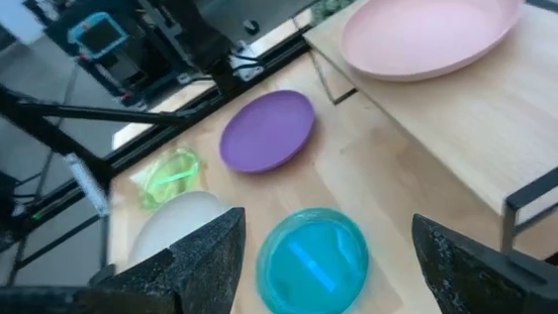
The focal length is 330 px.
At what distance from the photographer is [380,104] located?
34.9 cm

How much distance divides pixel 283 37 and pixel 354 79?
1.545 ft

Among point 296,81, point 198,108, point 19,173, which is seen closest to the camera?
point 296,81

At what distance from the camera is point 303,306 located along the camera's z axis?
0.400 metres

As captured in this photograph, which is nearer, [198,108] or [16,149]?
[198,108]

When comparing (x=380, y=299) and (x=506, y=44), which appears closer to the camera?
(x=506, y=44)

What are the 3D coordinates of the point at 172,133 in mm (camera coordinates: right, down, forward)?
(-245, -53, 763)

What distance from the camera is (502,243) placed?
9.70 inches

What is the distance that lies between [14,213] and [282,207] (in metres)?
0.686

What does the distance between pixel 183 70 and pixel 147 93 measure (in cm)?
37.1

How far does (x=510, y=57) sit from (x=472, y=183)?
0.496 feet

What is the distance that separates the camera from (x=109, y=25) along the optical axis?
93.57 inches

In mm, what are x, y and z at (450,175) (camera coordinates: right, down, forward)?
(148, 16, 274)

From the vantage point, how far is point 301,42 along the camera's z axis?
2.446ft

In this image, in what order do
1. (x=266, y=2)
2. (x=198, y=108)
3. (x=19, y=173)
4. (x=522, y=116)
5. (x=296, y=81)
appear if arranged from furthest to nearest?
(x=19, y=173)
(x=266, y=2)
(x=198, y=108)
(x=296, y=81)
(x=522, y=116)

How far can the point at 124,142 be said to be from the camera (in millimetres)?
812

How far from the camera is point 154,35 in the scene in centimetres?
272.5

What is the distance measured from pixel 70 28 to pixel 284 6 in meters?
1.630

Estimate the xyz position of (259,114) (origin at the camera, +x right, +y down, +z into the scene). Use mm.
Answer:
(-39, -85, 658)

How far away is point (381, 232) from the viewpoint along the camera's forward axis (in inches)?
16.34

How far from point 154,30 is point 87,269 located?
251.1cm

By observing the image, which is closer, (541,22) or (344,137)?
(541,22)

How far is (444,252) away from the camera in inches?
3.27
